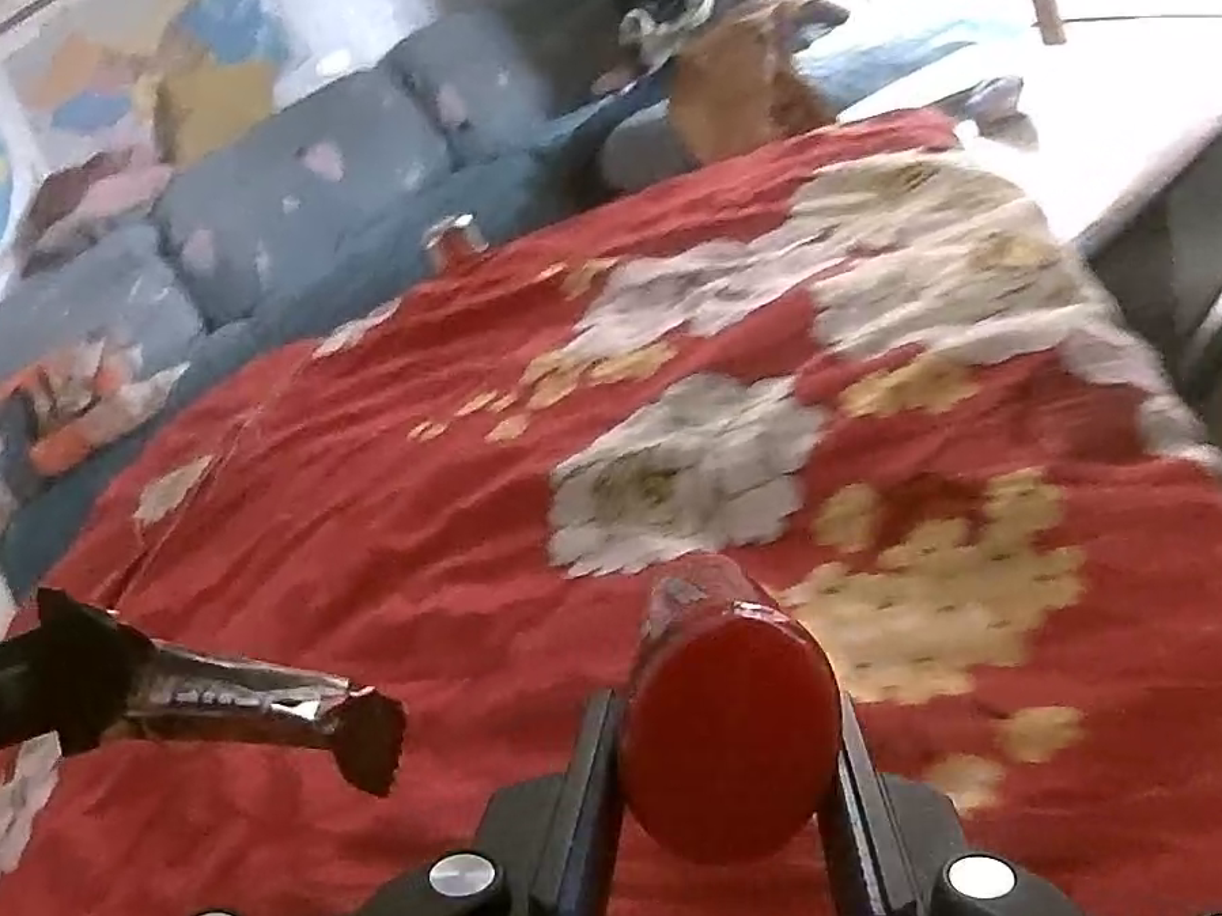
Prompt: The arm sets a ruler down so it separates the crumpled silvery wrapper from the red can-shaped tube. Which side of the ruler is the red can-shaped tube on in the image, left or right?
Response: right

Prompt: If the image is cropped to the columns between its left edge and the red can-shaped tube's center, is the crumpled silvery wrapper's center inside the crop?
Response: yes

